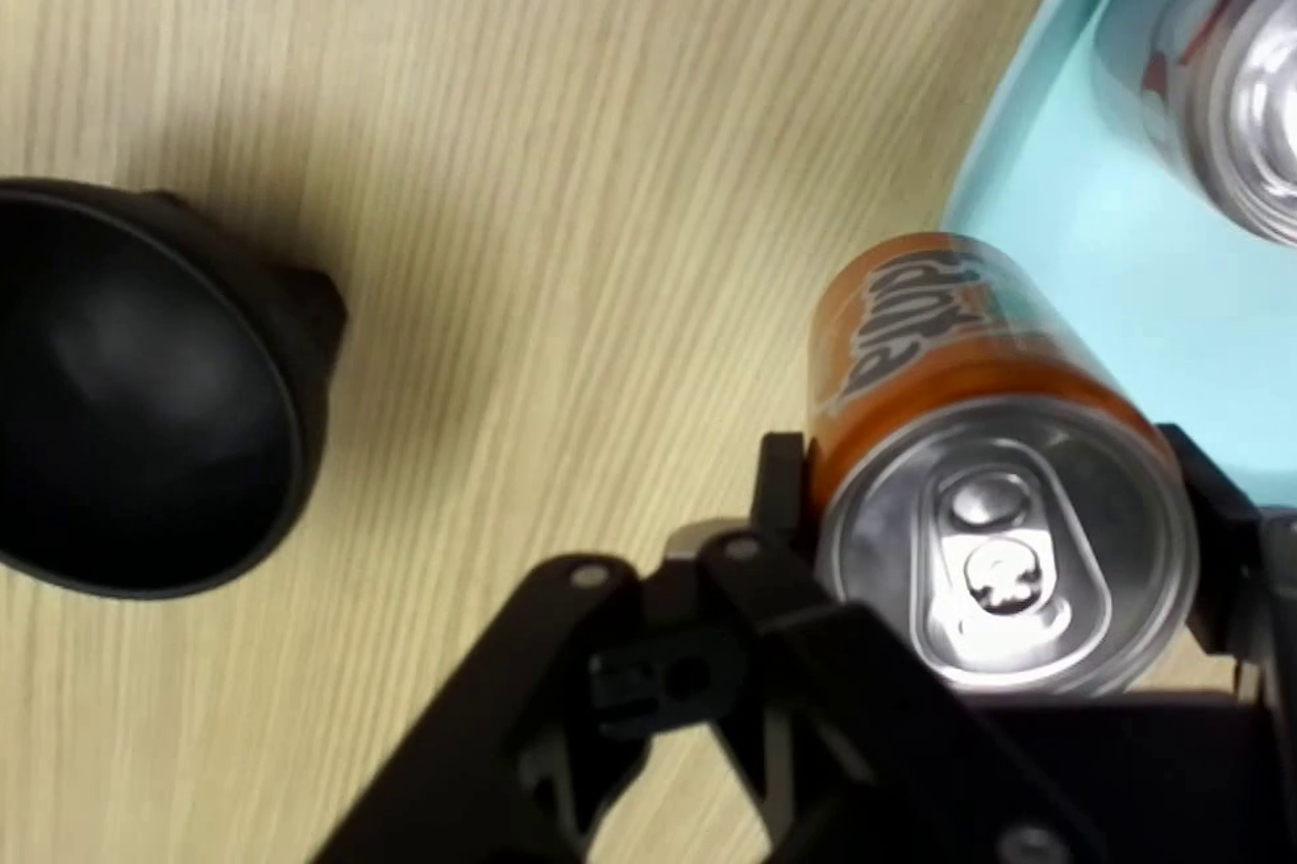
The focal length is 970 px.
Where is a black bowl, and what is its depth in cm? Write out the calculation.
Position in the image: (115, 391)
Edges: (144, 192), (144, 599)
Size in the image = 599 − 192 = 407 px
True size ≈ 11.9 cm
Depth = focal length × true size / size in the image = 970 × 11.9 / 407 = 28.4 cm
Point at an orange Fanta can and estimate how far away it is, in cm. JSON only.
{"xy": [923, 324], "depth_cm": 15.7}
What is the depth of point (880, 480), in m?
0.132
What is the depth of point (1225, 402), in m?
0.304
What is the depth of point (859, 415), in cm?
14.0
